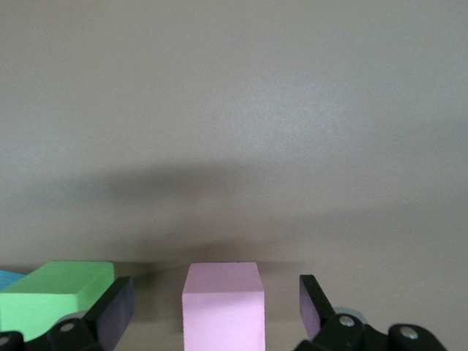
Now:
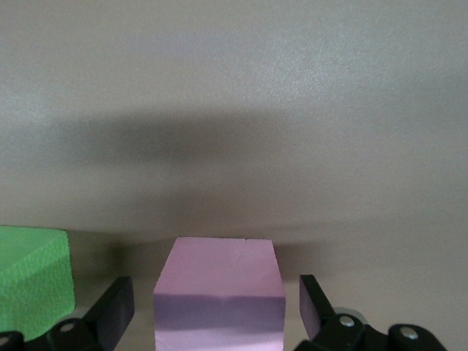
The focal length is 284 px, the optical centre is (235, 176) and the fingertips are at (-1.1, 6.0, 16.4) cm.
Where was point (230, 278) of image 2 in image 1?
[230, 286]
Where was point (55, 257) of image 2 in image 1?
[108, 282]
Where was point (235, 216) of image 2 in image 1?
[230, 247]
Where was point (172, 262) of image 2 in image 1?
[190, 279]
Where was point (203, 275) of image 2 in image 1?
[213, 284]
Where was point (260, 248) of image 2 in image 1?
[248, 268]
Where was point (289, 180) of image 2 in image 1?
[272, 214]
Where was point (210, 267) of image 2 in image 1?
[217, 280]
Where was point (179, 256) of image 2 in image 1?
[194, 274]
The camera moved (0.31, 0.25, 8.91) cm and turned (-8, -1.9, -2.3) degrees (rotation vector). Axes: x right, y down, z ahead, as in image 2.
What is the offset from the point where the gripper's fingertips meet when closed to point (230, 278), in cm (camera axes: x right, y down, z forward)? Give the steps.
In image 1: (230, 286)
Lens distortion: small
Corrected for the turn = (230, 286) rotated by (8, 1.9, 2.3) degrees = (236, 242)
Disparity in y = 242 - 278 = -36 px
Pixels from centre = 242 - 176 = 66 px
Depth = (focal length * move down - pixels from centre * move ahead) / disparity = (284 * 0.25 - 66 * 8.91) / (-36) = (71 - 588.06) / (-36) = -517.06 / (-36) = 14.4 cm
Right of the camera = (x - centre x) * depth / focal length = (230 - 235) * 14.4 / 284 = -0.3 cm
Down from the camera = (y - centre y) * depth / focal length = (278 - 176) * 14.4 / 284 = 5.2 cm
Offset = (right, down, depth) - fingertips = (-0.3, 5.2, 14.4) - (-1.1, 6.0, 16.4) = (0.8, -0.8, -2.0) cm
Between the fingers? yes
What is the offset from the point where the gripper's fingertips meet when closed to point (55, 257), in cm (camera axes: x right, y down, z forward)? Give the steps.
In image 1: (108, 282)
Lens distortion: small
Corrected for the turn = (108, 282) rotated by (8, 1.9, 2.3) degrees = (121, 233)
Disparity in x = 121 - 55 = 66 px
Pixels from centre = 121 - 235 = -114 px
Depth = (focal length * move right - pixels from centre * move ahead) / disparity = (284 * 0.31 - (-114) * 8.91) / 66 = (88.04 - (-1015.74)) / 66 = 1103.78 / 66 = 16.7 cm
Right of the camera ~ -10.7 cm
Down from the camera ~ 4.8 cm
Offset = (right, down, depth) - fingertips = (-10.7, 4.8, 16.7) - (-1.1, 6.0, 16.4) = (-9.6, -1.2, 0.3) cm
Between the fingers? no
